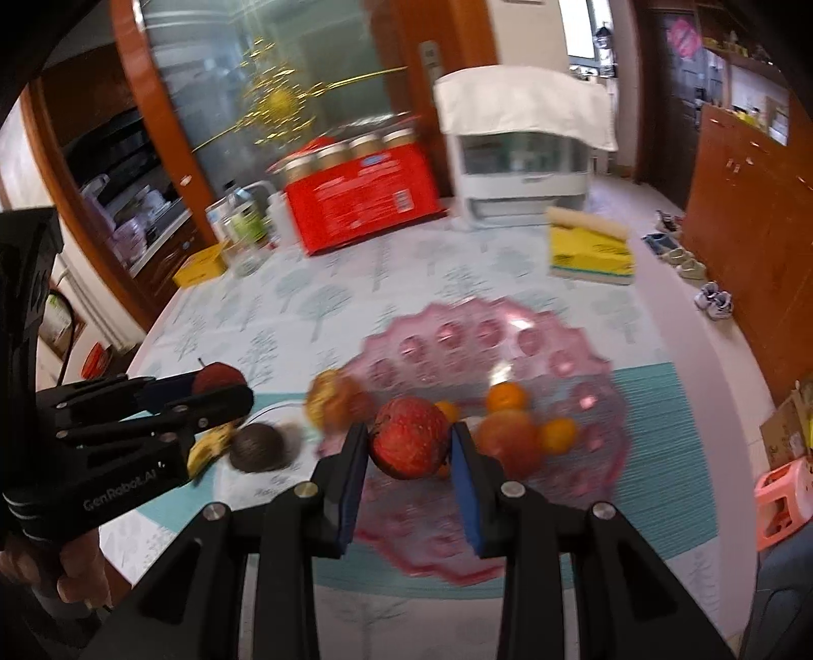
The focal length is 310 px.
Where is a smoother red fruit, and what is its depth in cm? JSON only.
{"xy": [410, 431], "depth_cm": 10.8}
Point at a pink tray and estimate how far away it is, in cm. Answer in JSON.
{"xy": [447, 351], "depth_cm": 34.0}
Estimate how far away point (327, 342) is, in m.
0.435
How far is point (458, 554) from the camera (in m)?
0.192
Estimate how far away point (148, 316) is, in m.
1.107
